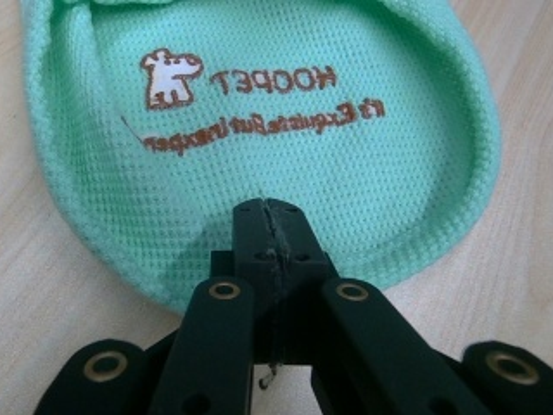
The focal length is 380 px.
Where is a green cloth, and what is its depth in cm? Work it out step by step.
Pixel: (203, 109)
Endpoints: (38, 155), (498, 155)
Size in pixels = 498 - 38 = 460 px
Real size ≈ 15.0 cm
Distance = focal length · real size / size in pixels = 380 · 15.0 / 460 = 12.4 cm
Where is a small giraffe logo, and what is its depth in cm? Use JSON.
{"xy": [171, 68], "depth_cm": 12.8}
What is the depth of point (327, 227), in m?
0.099
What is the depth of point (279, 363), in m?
0.079
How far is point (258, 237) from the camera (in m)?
0.083
